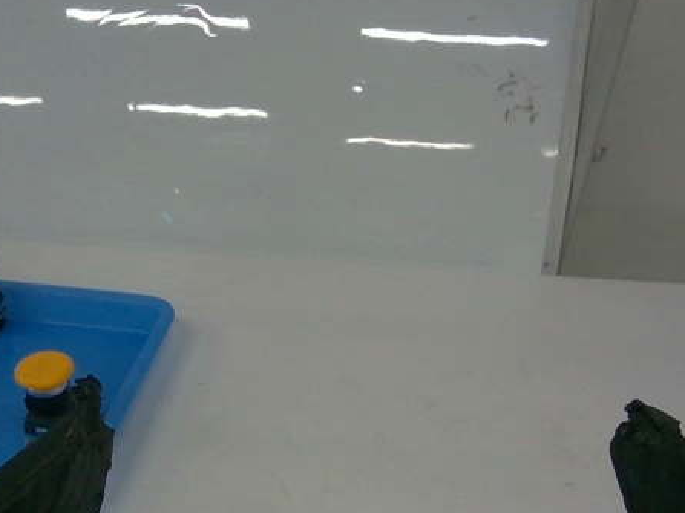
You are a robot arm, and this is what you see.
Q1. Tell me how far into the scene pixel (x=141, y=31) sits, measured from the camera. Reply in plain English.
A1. Pixel (x=141, y=31) sits about 0.700 m away.

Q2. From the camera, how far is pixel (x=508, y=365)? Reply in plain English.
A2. The depth is 0.579 m.

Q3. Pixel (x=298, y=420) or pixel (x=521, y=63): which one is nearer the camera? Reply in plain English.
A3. It's pixel (x=298, y=420).

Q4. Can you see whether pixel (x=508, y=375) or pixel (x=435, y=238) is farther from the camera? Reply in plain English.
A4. pixel (x=435, y=238)

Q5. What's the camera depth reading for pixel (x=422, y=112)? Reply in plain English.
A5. 0.724 m or so.

